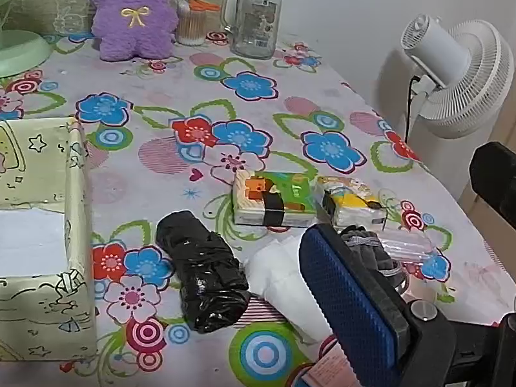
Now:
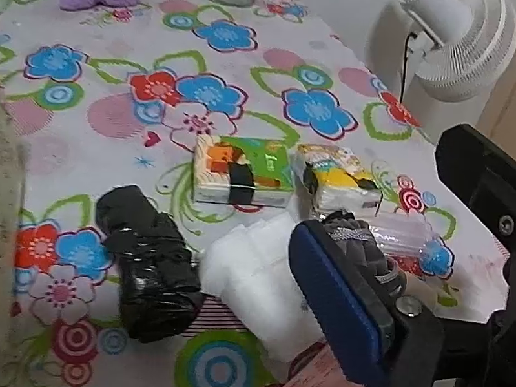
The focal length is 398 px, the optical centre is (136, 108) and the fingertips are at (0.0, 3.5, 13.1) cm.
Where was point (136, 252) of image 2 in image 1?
[199, 259]
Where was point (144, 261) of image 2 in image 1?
[204, 266]
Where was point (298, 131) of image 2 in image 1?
[317, 167]
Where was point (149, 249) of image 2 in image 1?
[208, 257]
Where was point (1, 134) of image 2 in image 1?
[86, 168]
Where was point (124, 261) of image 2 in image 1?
[189, 267]
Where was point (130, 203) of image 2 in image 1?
[186, 224]
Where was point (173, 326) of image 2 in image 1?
[228, 317]
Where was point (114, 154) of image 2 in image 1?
[165, 187]
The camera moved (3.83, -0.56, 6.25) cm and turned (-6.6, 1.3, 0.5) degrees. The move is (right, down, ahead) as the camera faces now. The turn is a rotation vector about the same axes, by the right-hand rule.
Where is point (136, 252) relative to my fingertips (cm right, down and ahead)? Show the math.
Same point in image 1: (199, 259)
Lens distortion: too large to triangulate
Depth by eye ≈ 21.2 cm
Right of the camera ≈ 0.0 cm
Down from the camera ≈ 8.0 cm
From the fingertips = (right, down, depth) - fingertips = (0.0, 8.0, 21.2) - (0.0, 3.5, 13.1) = (0.0, 4.5, 8.1) cm
Between the fingers? no
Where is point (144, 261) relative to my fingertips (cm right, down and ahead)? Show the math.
Same point in image 1: (204, 266)
Lens distortion: too large to triangulate
Depth by eye ≈ 21.1 cm
Right of the camera ≈ 0.4 cm
Down from the camera ≈ 8.6 cm
From the fingertips = (right, down, depth) - fingertips = (0.4, 8.6, 21.1) - (0.0, 3.5, 13.1) = (0.4, 5.1, 8.0) cm
Between the fingers? no
